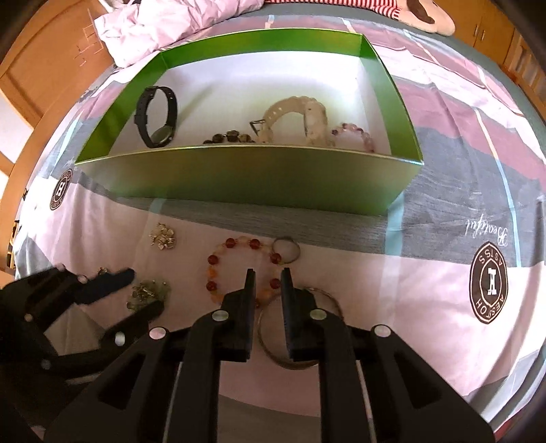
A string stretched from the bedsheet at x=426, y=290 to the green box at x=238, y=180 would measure 6.5 in.
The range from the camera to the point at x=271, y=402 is 4.4 in.
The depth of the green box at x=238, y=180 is 5.3 in.
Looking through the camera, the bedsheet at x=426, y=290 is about 4.9 in away.
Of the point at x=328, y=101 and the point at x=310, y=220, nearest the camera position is the point at x=310, y=220.
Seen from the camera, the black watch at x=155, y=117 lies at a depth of 9.2 in.
